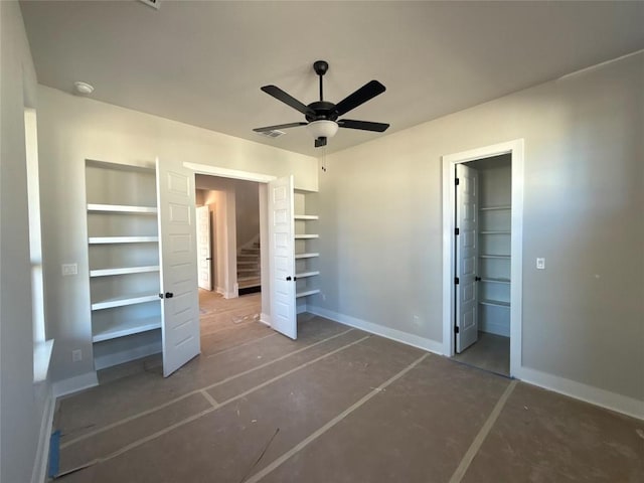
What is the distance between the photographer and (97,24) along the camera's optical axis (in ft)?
6.13

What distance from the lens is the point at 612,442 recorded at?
2.02 metres

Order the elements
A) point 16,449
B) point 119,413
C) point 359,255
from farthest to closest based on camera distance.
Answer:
point 359,255, point 119,413, point 16,449

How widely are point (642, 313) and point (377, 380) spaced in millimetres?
2283

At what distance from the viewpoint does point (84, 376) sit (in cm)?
282

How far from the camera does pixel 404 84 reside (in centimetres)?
262

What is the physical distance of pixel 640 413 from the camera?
224 centimetres

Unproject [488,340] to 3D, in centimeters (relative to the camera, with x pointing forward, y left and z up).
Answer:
(392, -235, -140)

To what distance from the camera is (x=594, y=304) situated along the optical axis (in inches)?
96.6

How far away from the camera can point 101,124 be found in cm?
292

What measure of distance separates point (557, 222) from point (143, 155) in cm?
439

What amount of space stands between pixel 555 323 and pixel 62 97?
5235mm

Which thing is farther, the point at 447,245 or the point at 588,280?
the point at 447,245

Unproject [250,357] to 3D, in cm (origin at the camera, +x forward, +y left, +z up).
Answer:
(341, 88, -143)

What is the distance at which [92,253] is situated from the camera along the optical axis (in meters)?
3.04

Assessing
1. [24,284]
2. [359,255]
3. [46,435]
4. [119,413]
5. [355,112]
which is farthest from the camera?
[359,255]

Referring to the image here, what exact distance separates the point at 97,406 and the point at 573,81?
521 cm

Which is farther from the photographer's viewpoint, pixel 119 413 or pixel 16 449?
pixel 119 413

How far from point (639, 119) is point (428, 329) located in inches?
110

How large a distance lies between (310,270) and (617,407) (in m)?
4.08

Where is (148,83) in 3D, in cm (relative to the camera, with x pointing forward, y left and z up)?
(257, 161, 147)

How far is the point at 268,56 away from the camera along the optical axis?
221cm

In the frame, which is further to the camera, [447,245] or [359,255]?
[359,255]
